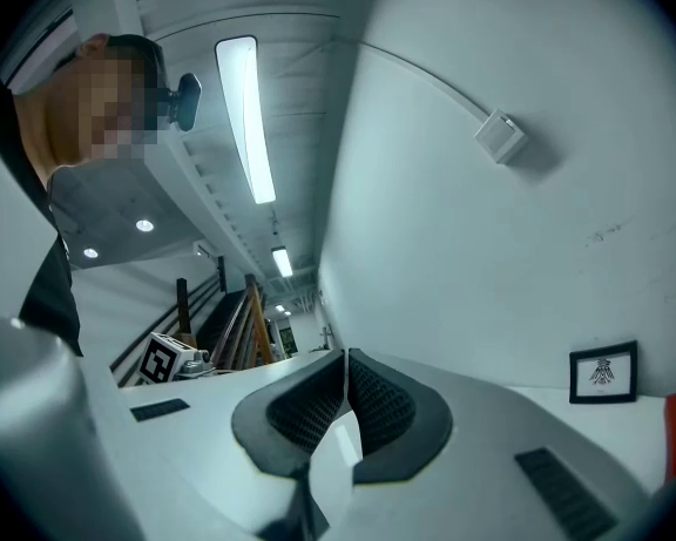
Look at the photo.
Which of these two is further from the camera: the spot at (468,364), the spot at (386,369)?
Answer: the spot at (468,364)
At what distance from the camera does the spot at (221,142) appear?
Answer: around 1.074 meters
Estimate the camera's range to the spot at (197,291).
Answer: around 3.510 meters
